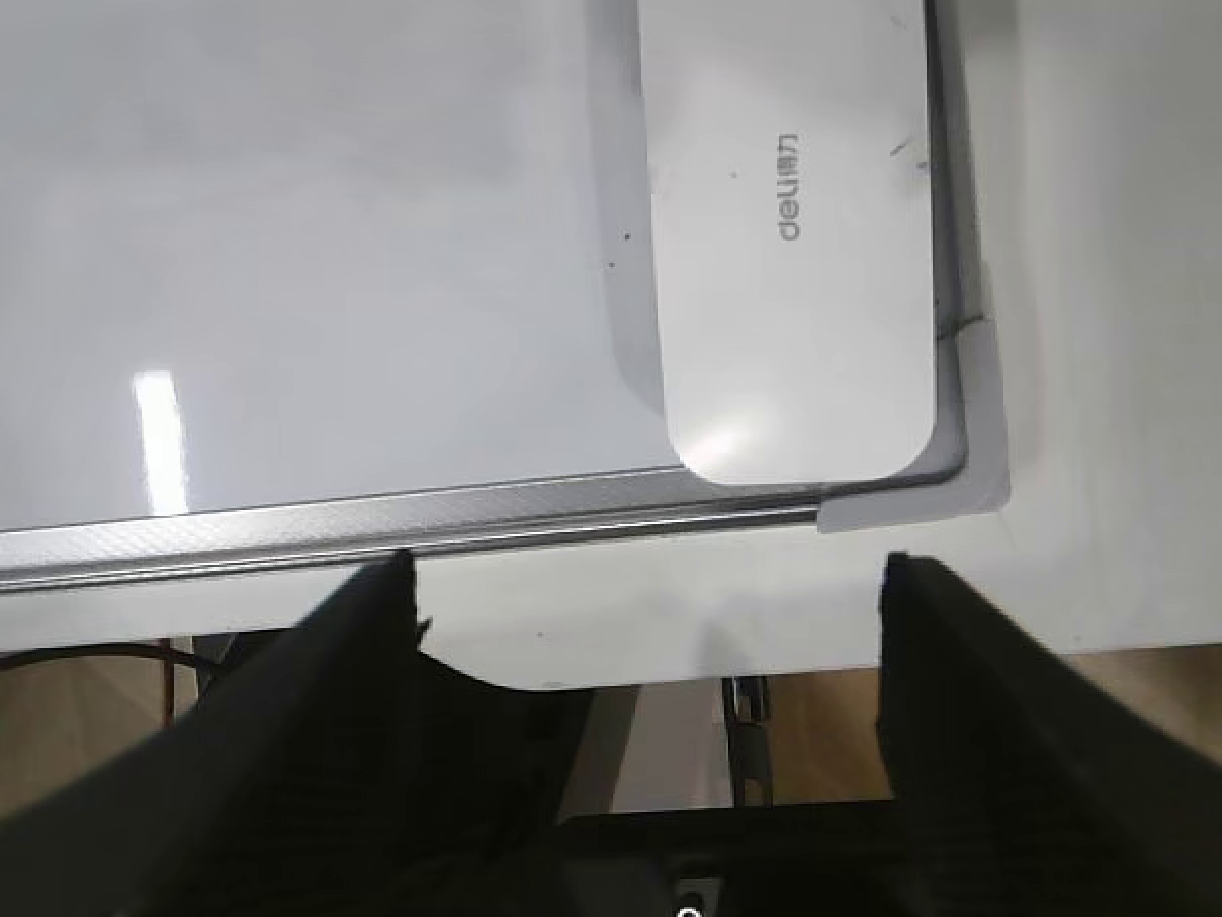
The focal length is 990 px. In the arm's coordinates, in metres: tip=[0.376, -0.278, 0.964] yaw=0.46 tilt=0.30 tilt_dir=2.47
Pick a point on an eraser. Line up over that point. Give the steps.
Eraser: at (794, 219)
Spot straight below the gripper: (694, 451)
Error right in the picture ≈ 0.021 m
Error up in the picture ≈ 0.052 m
Picture right, in the arm's axes = (cos(yaw), sin(yaw)) = (cos(0.46), sin(0.46)) = (0.896, 0.444)
Picture up, in the arm's axes = (-sin(yaw), cos(yaw)) = (-0.444, 0.896)
Move = error right × picture right + error up × picture up = 0.021 × (0.896, 0.444) + 0.052 × (-0.444, 0.896) = (-0.004, 0.056) m
Goal = tip + move = (0.376, -0.278) + (-0.004, 0.056) = (0.372, -0.222) m
Length of the move = √((-0.004)² + 0.056²) = 0.056 m
Lined up to begin with (within 0.02 m)? 0.056 ≥ 0.02, so no
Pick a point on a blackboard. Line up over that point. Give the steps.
Blackboard: at (306, 211)
Spot straight below the gripper: (694, 451)
Error right in the picture ≈ -0.104 m
Error up in the picture ≈ 0.056 m
Picture right, in the arm's axes = (cos(yaw), sin(yaw)) = (cos(0.46), sin(0.46)) = (0.896, 0.444)
Picture up, in the arm's axes = (-sin(yaw), cos(yaw)) = (-0.444, 0.896)
Move = error right × picture right + error up × picture up = -0.104 × (0.896, 0.444) + 0.056 × (-0.444, 0.896) = (-0.118, 0.004) m
Goal = tip + move = (0.376, -0.278) + (-0.118, 0.004) = (0.258, -0.274) m
Length of the move = √((-0.118)² + 0.004²) = 0.118 m
Lined up to begin with (within 0.02 m)? 0.118 ≥ 0.02, so no
